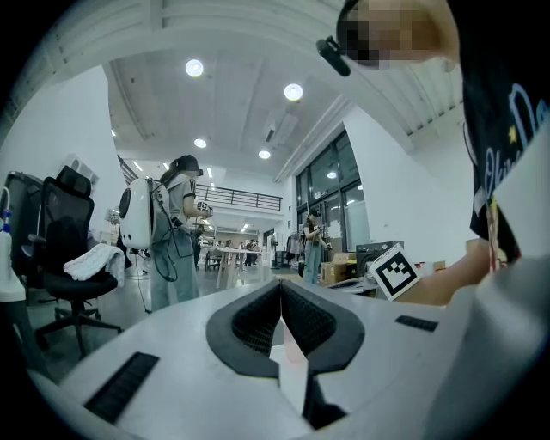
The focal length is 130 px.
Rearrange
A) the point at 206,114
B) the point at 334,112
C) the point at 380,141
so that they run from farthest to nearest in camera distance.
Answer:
the point at 206,114 → the point at 334,112 → the point at 380,141

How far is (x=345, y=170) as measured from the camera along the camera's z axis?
3675 millimetres

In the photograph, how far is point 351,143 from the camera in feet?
9.647

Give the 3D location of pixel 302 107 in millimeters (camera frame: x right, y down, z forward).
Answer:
(902, -4003, 3777)

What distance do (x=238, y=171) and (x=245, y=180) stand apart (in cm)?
59.8

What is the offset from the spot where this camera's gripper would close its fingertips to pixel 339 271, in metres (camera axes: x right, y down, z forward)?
(1.328, 1.059, 2.378)

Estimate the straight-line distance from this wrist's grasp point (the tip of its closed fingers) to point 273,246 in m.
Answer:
5.979

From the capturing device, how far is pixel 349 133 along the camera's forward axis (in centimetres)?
298.3

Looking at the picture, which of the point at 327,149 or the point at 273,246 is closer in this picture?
the point at 327,149

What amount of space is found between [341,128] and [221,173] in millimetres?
6234

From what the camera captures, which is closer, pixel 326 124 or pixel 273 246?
pixel 326 124

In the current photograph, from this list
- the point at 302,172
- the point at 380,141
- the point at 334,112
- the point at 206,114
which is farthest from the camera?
the point at 302,172

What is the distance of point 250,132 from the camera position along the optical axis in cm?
517.7

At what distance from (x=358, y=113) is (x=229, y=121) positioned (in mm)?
4799

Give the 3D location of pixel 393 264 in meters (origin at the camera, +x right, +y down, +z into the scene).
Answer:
(0.187, 0.073, 0.161)

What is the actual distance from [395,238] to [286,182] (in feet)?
18.595

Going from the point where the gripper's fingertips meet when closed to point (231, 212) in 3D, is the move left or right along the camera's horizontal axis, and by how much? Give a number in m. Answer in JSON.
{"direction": "left", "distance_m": 2.135}

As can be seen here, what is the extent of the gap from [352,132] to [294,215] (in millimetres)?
3947

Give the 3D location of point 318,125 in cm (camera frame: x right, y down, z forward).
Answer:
(141.9, -322.6, 376.5)

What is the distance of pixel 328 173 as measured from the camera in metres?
4.405

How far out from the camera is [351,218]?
10.721ft

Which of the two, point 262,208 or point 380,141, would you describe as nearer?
point 380,141

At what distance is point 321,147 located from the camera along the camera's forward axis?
4466 mm

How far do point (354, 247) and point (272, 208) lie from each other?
4298 millimetres

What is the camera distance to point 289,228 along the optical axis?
5.899 m

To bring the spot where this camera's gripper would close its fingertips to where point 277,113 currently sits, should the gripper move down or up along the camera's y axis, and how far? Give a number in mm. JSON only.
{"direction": "up", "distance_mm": 3761}

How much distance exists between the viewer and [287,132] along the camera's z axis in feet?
14.944
